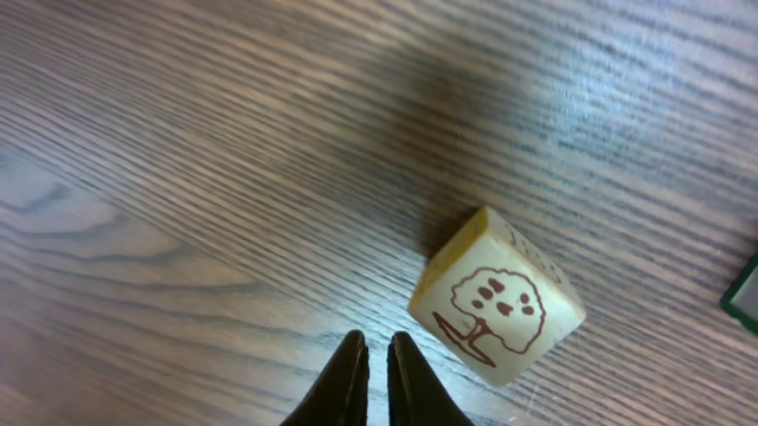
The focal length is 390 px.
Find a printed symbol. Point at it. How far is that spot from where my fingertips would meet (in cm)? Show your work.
Where the fingertips would meet: pixel (374, 352), depth ≈ 9.5 cm
Printed symbol: pixel (495, 295), depth ≈ 9.0 cm
Forward = object depth − fingertip depth = 9.0 − 9.5 = -0.5 cm
Right of the fingertips ≈ 2.8 cm
Down from the fingertips ≈ -1.5 cm
Straight-line distance = √(forward² + right² + down²) = √((-0.5)² + 2.8² + (-1.5)²) = 3.2 cm
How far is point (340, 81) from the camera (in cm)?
11.7
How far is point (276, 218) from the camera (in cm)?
13.4
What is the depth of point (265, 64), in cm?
12.2
